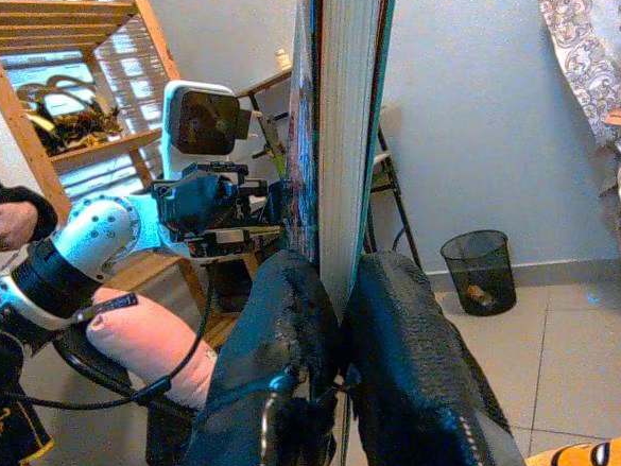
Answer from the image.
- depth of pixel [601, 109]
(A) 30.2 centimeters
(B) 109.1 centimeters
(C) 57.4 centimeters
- (B)
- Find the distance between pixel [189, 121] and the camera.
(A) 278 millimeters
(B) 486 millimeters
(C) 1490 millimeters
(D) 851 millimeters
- (A)
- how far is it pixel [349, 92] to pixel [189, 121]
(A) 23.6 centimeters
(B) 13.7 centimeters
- (A)
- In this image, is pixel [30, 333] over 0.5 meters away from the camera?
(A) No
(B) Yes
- (A)
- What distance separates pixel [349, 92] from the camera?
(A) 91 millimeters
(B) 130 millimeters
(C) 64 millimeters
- (C)
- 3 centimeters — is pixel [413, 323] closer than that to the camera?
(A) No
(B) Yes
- (A)
